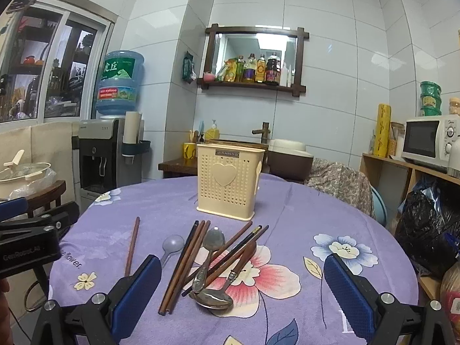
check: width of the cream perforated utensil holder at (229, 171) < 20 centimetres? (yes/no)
Yes

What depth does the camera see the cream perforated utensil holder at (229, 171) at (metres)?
0.421

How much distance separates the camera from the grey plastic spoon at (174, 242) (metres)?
0.307

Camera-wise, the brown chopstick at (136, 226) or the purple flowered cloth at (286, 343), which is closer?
purple flowered cloth

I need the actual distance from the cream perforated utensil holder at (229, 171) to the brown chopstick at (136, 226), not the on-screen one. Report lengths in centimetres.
22.0

